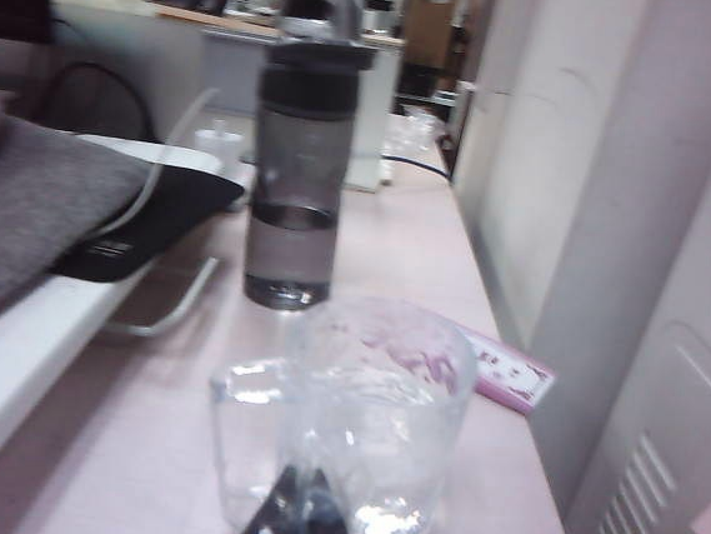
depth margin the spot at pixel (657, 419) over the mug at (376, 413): 7.0 inches.
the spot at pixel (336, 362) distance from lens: 9.9 inches.
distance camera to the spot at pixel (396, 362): 10.1 inches.
